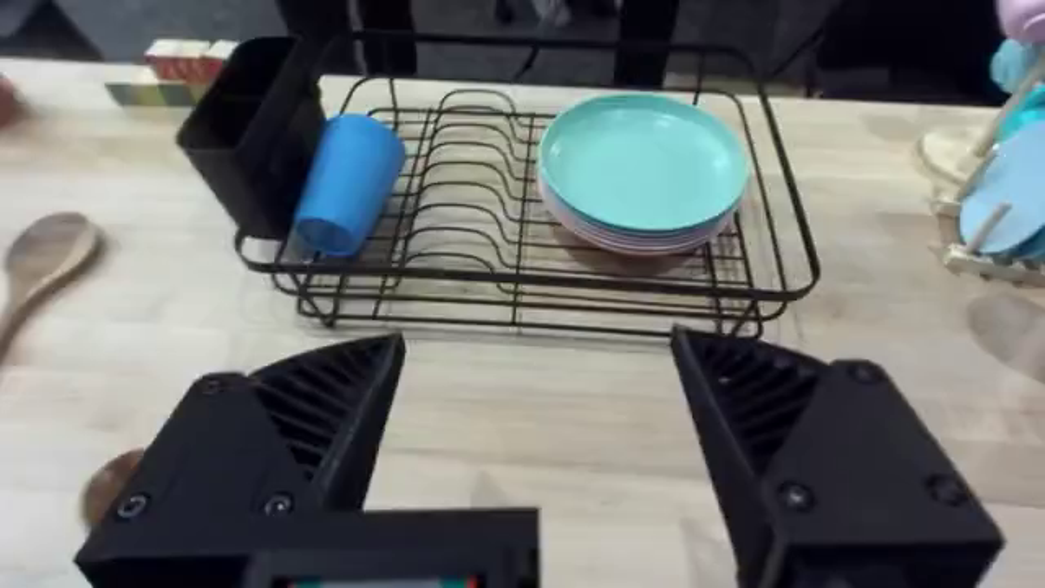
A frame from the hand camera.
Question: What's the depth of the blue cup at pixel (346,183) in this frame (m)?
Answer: 0.471 metres

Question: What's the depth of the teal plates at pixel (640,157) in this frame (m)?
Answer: 0.535 metres

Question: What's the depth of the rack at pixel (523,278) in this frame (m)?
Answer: 0.394 metres

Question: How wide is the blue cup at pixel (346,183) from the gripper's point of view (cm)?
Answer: 6.0 centimetres

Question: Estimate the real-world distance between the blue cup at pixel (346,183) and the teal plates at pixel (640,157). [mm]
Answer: 254 millimetres

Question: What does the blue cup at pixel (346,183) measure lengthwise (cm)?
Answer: 11.9 centimetres

